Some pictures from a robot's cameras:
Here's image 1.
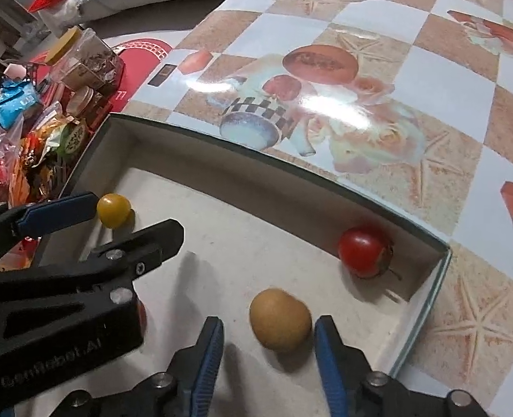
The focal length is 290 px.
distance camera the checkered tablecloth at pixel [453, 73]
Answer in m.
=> 0.147
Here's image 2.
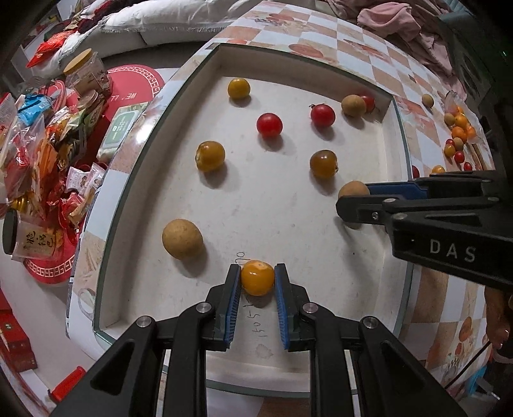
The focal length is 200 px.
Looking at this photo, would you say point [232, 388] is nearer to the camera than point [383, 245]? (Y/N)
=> Y
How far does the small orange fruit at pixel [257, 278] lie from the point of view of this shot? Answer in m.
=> 0.115
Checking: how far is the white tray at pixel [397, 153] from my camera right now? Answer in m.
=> 0.152
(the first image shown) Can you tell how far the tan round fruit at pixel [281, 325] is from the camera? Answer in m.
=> 0.102
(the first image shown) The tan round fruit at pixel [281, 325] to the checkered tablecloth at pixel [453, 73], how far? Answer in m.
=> 0.193
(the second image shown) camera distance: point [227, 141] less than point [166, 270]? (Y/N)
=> N
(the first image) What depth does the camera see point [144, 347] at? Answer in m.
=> 0.142
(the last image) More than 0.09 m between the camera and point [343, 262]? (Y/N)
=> Y
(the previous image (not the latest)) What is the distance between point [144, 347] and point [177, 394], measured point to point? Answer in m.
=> 0.091
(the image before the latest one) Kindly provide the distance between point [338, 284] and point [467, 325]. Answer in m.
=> 0.069
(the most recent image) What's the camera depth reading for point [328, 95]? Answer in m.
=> 0.183
